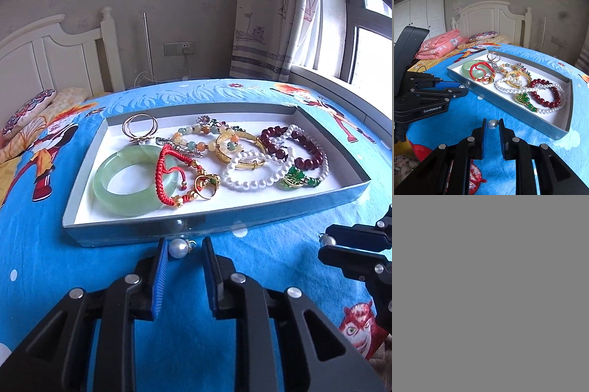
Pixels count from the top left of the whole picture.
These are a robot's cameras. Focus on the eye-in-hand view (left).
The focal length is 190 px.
- i need the depth for the pearl earring at (178, 248)
Answer in mm.
- From the lens, the pearl earring at (178, 248) is about 120 mm away.
- Which is closer to the camera if you compare pixel (44, 104) and pixel (71, 213)?
- Between pixel (44, 104) and pixel (71, 213), the one closer to the camera is pixel (71, 213).
- the grey tray at (333, 197) further from lens than pixel (130, 298)
(Y/N)
- Y.
- Quick check: how far is the grey tray at (333, 197) from the pearl earring at (178, 248) in mm?
- A straight line from the grey tray at (333, 197) to the pearl earring at (178, 248) would be 142 mm long.
- the camera and pixel (202, 304) more than 200 mm apart? (Y/N)
- N.
